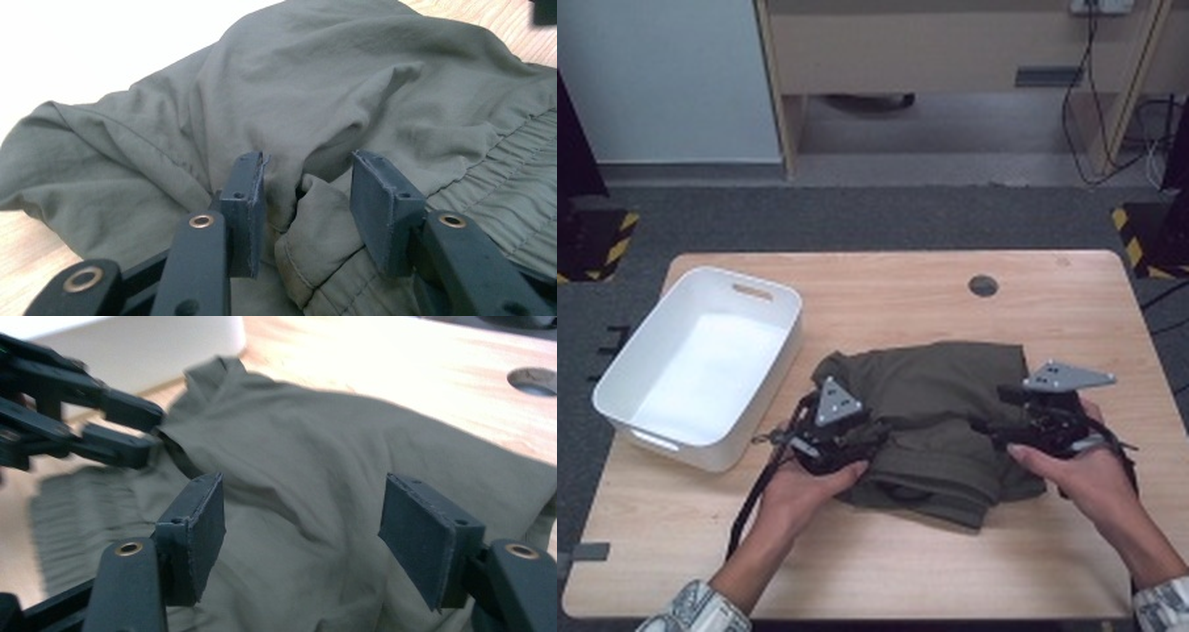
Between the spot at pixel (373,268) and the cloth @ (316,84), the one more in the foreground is the spot at pixel (373,268).
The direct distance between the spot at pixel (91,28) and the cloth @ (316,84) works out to 0.227m.
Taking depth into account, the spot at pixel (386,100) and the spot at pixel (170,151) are 0.126m apart.
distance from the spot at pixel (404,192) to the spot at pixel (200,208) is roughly 0.091m
